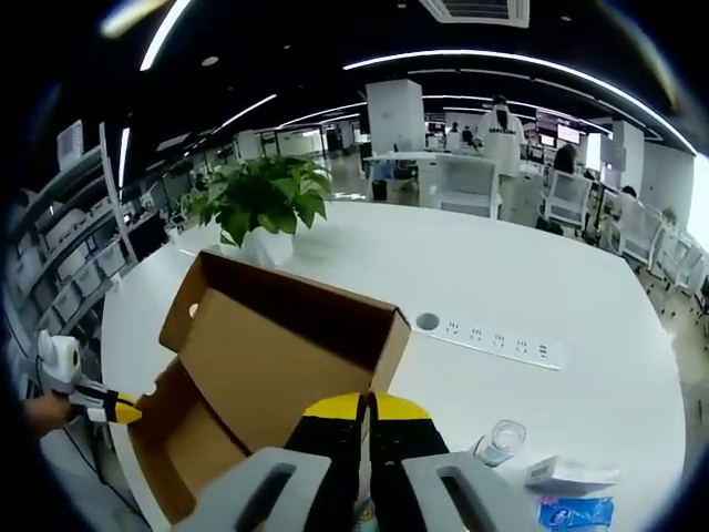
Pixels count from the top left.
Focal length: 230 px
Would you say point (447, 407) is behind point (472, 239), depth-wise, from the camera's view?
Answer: No
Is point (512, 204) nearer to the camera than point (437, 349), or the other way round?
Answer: Point (437, 349)
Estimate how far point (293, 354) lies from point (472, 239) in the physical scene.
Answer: 24 in
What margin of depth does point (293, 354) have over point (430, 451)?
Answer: 5 in
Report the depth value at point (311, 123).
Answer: 194 in
